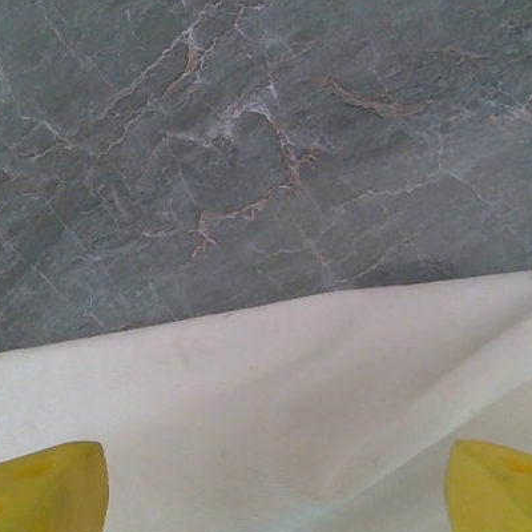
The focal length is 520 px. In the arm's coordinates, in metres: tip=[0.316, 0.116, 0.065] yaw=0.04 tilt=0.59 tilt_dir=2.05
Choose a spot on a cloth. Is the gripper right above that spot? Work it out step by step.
Cloth: pixel (275, 436)
Going straight down, the gripper lands at: (325, 412)
Offset right in the picture ≈ -0.013 m
Offset up in the picture ≈ -0.007 m
Picture right, in the arm's axes = (cos(yaw), sin(yaw)) = (cos(0.04), sin(0.04)) = (0.999, 0.040)
Picture up, in the arm's axes = (-sin(yaw), cos(yaw)) = (-0.040, 0.999)
Move = offset right × picture right + offset up × picture up = -0.013 × (0.999, 0.040) + (-0.007) × (-0.040, 0.999) = (-0.013, -0.008) m
Goal = tip + move = (0.316, 0.116) + (-0.013, -0.008) = (0.303, 0.108) m
Length of the move = √((-0.013)² + (-0.008)²) = 0.015 m
Lined up (within 0.02 m)? 0.015 < 0.02, so yes
